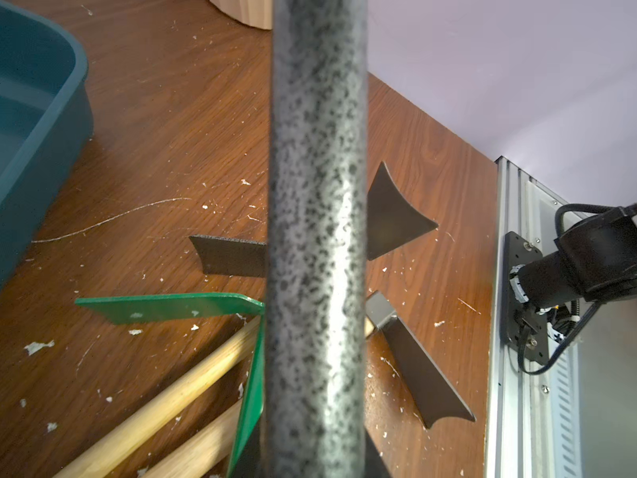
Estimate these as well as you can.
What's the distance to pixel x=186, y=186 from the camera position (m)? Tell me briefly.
Pixel x=186, y=186 lies at roughly 0.279 meters from the camera.

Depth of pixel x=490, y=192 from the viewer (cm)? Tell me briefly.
Seen from the camera, pixel x=490, y=192 lies at a depth of 51.9 centimeters.

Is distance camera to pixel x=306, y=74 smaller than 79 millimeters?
Yes

